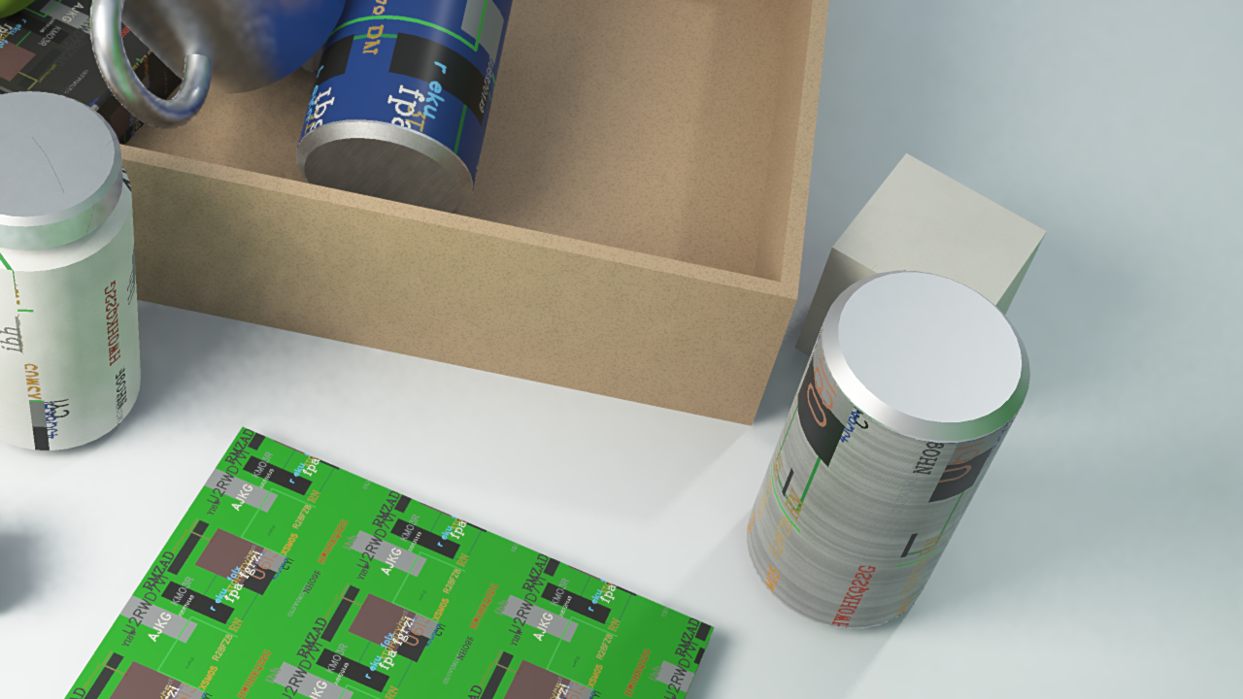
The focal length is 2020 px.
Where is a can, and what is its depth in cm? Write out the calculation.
Pixel: (885, 446)
Edges: (791, 408), (974, 492)
Apparent span = √((974 - 791)² + (492 - 408)²) = 201 px
Real span ≈ 6.4 cm
Depth = focal length × real span / apparent span = 2020 × 6.4 / 201 = 64.3 cm
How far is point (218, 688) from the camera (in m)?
0.637
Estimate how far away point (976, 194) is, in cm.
75.0
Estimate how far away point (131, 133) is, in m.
0.775
